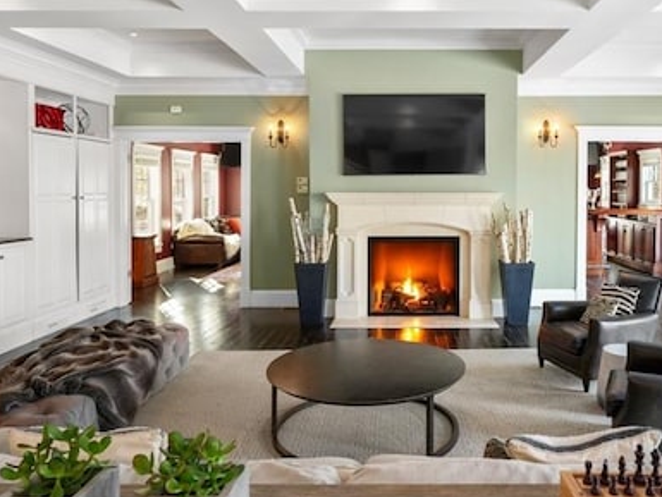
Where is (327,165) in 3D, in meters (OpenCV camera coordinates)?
(-0.02, -0.90, 6.67)

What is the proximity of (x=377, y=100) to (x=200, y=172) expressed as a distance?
6.62m

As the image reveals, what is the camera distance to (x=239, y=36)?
16.8 ft

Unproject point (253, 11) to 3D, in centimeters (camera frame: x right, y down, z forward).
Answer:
(-53, -167, 432)

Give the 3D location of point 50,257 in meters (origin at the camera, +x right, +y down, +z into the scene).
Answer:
(-2.72, 0.07, 6.42)

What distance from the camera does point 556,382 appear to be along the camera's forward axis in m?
4.26

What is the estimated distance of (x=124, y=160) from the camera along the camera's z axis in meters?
7.63

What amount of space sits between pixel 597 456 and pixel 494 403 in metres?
2.43

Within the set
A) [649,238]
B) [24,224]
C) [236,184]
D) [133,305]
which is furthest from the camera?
[236,184]

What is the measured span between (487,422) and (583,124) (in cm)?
465

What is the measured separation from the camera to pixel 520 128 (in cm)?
702

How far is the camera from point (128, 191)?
7.85 m

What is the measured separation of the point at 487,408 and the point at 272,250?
13.4ft

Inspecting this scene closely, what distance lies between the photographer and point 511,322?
241 inches

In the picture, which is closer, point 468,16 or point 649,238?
point 468,16

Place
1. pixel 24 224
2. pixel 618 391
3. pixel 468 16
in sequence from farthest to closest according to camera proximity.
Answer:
pixel 24 224, pixel 468 16, pixel 618 391

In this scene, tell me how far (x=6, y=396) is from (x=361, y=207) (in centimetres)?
411

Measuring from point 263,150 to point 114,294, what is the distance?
96.1 inches

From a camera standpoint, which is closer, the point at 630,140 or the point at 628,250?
the point at 630,140

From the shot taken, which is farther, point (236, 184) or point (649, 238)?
point (236, 184)

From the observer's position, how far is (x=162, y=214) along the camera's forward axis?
35.2ft

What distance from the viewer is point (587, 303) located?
4506mm

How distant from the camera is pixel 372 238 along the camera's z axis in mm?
6660
